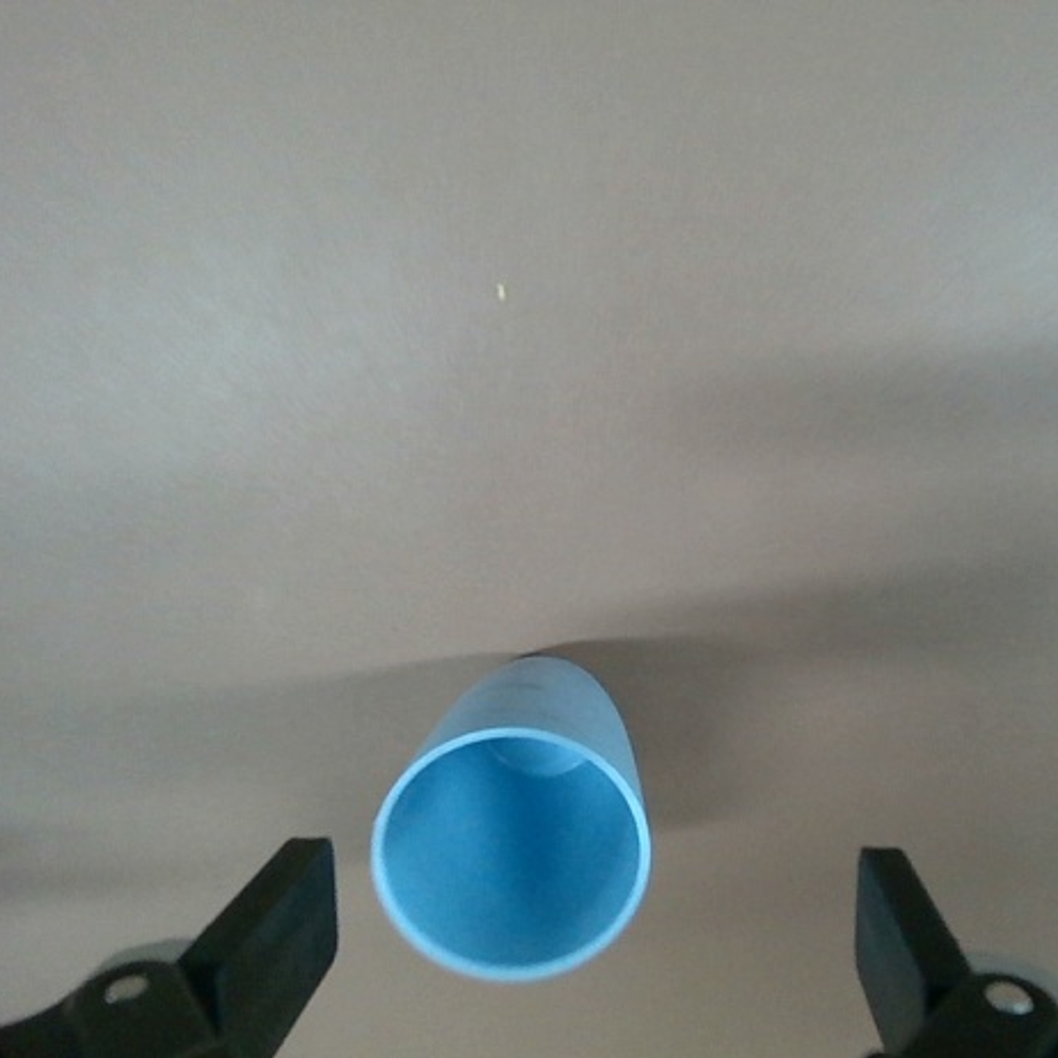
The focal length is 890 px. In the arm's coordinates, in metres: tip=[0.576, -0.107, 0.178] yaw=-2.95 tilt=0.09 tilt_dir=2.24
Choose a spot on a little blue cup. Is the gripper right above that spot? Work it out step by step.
Little blue cup: pixel (511, 837)
Going straight down, the gripper lands at: (606, 641)
Error right in the image ≈ -0.036 m
Error up in the image ≈ -0.062 m
Image right, in the arm's axes = (cos(yaw), sin(yaw)) = (cos(-2.95), sin(-2.95)) = (-0.982, -0.190)
Image up, in the arm's axes = (-sin(yaw), cos(yaw)) = (0.190, -0.982)
Move = error right * image right + error up * image up = -0.036 * (-0.982, -0.190) + (-0.062) * (0.190, -0.982) = (0.024, 0.068) m
Target = tip + move = (0.576, -0.107) + (0.024, 0.068) = (0.600, -0.039) m
Distance to move = sqrt(0.024^2 + 0.068^2) = 0.072 m
Lined up (within 0.02 m)? 0.072 >= 0.02, so no
